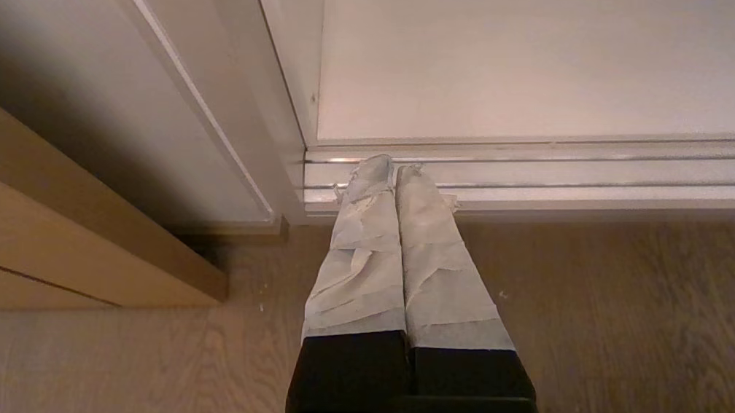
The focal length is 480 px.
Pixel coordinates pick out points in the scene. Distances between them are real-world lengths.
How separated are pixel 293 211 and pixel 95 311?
0.35m

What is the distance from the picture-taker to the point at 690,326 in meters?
0.69

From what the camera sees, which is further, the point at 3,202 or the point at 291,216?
the point at 291,216

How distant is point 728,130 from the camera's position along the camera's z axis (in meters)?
0.71

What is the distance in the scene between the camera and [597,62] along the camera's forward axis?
75.4cm

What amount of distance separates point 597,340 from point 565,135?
0.973 ft

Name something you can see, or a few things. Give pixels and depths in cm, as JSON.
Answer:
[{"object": "floor track", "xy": [555, 174], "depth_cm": 69.8}]

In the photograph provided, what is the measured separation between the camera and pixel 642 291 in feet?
2.31

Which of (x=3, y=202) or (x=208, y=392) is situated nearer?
(x=3, y=202)

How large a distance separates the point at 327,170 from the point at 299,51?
0.631 ft

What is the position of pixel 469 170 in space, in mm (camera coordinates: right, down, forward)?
(149, -54, 702)

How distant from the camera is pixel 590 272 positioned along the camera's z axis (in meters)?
0.72

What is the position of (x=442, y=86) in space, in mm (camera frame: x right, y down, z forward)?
(117, -189, 745)

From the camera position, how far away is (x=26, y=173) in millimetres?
296

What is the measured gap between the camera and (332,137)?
0.72 meters

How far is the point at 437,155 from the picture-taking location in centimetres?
71.1

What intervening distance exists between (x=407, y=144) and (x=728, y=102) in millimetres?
482

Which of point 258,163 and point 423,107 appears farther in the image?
point 423,107
